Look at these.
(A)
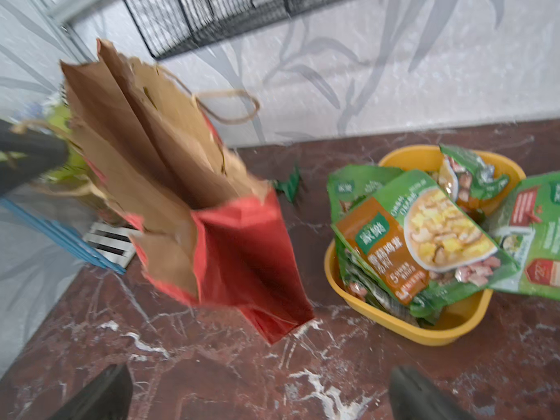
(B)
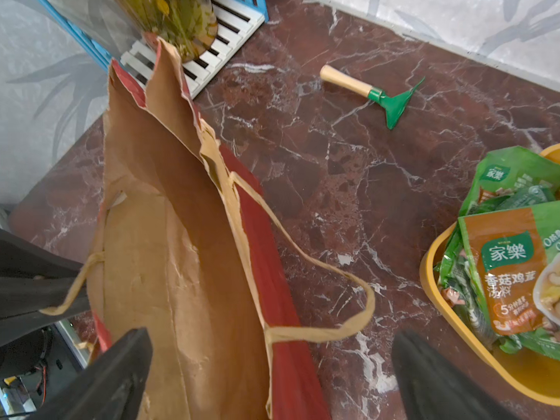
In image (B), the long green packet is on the right.
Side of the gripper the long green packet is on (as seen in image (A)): right
